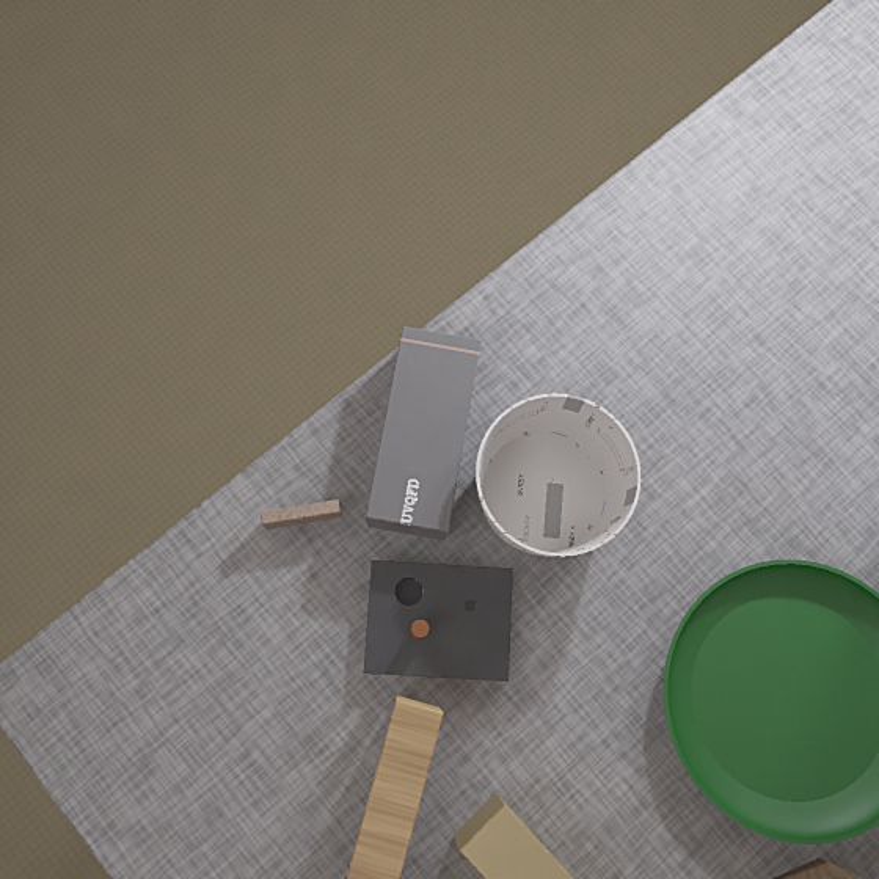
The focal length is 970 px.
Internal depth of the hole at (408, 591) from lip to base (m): 0.010 meters
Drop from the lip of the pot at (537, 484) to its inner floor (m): 0.063 meters
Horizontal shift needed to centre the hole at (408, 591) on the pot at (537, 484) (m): 0.113 meters
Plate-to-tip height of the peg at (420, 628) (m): 0.042 meters
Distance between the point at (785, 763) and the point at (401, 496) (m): 0.298 meters
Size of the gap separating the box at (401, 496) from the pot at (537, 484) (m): 0.011 meters
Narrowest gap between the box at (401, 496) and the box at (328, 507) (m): 0.018 meters
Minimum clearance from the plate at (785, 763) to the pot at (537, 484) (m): 0.073 meters
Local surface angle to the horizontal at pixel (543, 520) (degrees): 0 degrees
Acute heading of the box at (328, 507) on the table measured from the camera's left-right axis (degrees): 10 degrees
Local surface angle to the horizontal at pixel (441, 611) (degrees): 0 degrees
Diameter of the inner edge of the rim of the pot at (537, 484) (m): 0.097 meters
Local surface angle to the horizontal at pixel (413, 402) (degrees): 0 degrees
